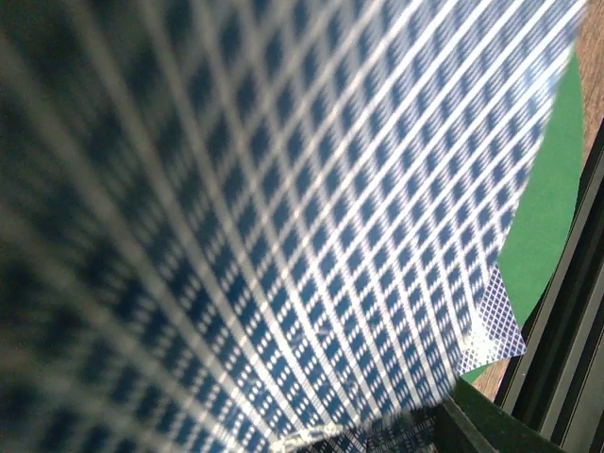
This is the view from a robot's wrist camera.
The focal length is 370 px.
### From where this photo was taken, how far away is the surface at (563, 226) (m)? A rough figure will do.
about 0.26 meters

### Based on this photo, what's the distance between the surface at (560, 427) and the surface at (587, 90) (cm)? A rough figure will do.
about 25 centimeters

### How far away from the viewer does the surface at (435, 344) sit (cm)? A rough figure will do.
about 6 centimeters

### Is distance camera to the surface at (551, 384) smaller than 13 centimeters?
no

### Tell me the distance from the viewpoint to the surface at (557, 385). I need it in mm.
about 250 millimeters

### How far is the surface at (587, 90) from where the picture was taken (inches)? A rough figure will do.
about 11 inches

